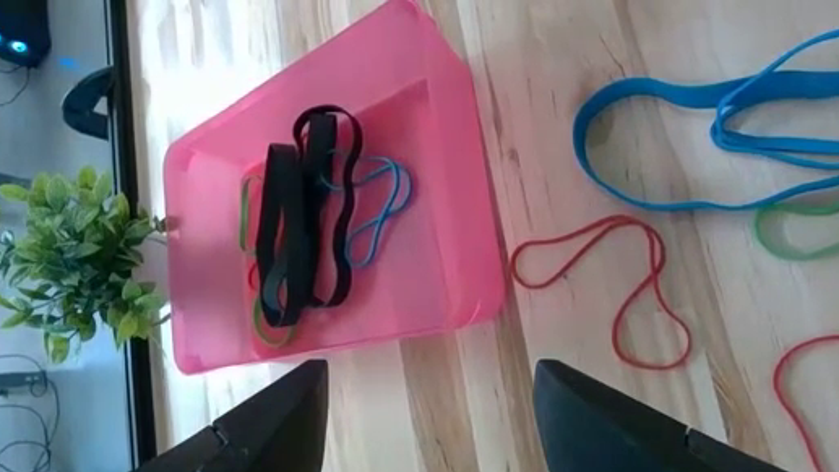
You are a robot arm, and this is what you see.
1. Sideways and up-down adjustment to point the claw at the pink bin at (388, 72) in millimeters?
You'd go 15 mm left and 76 mm up.
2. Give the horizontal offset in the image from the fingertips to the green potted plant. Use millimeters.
Approximately 263 mm left.
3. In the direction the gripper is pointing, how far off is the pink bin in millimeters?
275 mm forward.
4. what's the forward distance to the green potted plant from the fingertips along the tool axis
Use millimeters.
Approx. 284 mm.
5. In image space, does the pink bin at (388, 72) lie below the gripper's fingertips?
No.
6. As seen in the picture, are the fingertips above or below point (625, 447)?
The fingertips appear above point (625, 447) in the picture.
